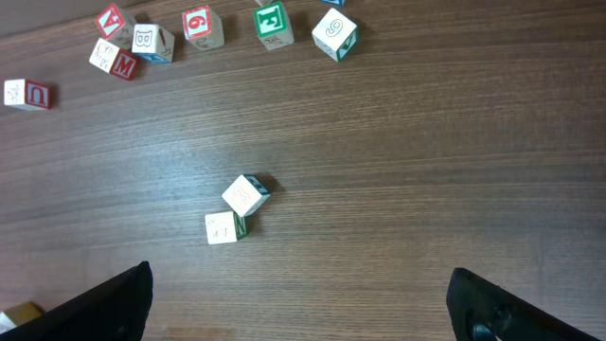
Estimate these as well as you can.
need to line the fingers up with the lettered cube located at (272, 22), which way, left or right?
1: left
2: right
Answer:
1
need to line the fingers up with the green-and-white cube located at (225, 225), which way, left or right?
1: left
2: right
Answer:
1
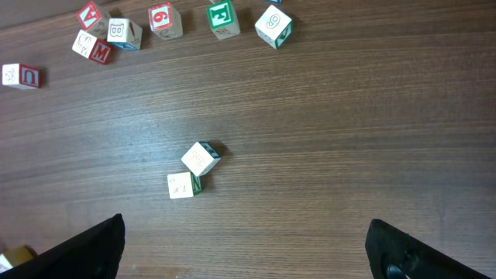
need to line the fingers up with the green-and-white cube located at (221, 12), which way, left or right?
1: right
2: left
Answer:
2
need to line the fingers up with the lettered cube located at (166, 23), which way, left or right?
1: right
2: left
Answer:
2
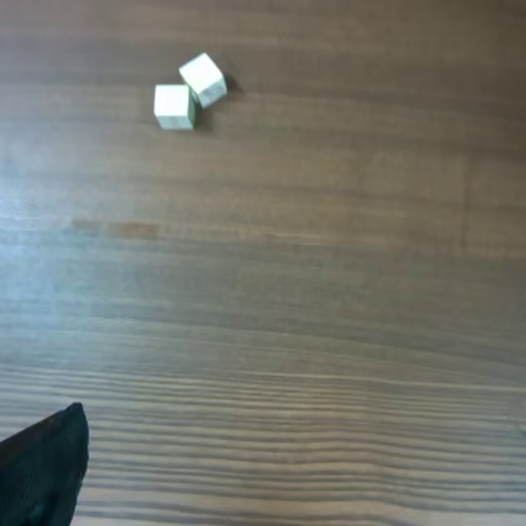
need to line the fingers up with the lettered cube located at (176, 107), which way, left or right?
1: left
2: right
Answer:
1
